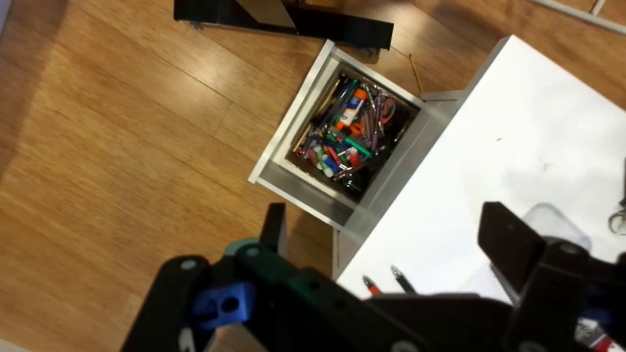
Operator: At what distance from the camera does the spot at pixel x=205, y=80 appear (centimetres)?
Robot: 114.1
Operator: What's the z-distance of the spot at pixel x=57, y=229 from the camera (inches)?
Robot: 49.9
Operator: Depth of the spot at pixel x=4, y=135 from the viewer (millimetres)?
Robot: 1197
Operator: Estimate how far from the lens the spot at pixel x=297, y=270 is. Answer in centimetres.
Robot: 10.0
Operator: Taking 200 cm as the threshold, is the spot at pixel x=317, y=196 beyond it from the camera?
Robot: No
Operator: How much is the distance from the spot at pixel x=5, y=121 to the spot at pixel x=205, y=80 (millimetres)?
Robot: 687
